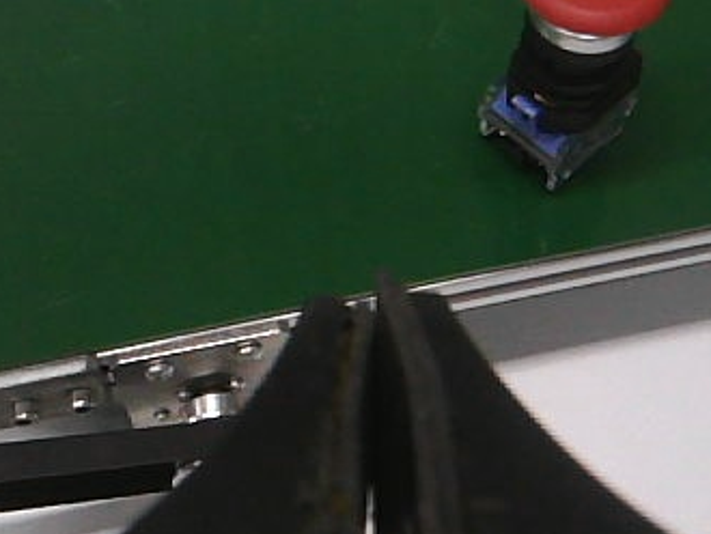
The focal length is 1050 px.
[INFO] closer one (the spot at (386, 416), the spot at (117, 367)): spot at (386, 416)
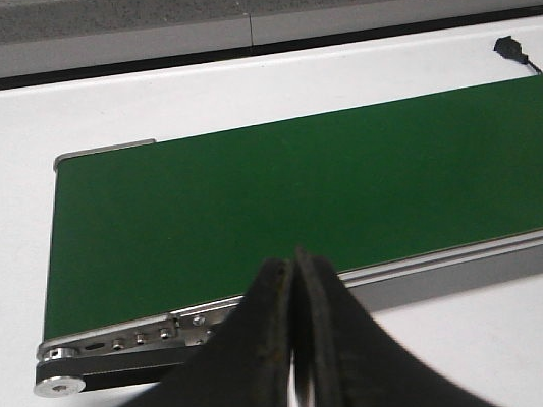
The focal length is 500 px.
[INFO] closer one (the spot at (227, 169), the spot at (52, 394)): spot at (52, 394)
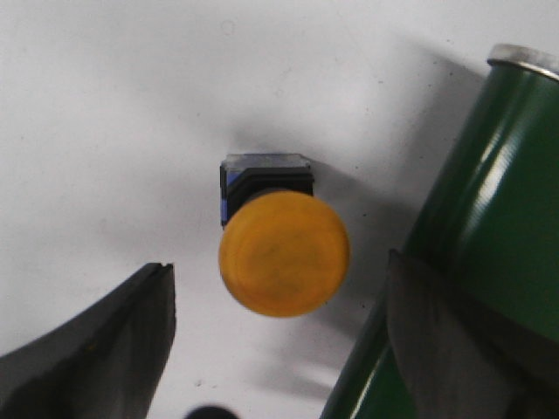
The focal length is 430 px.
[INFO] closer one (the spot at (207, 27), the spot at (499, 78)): spot at (499, 78)
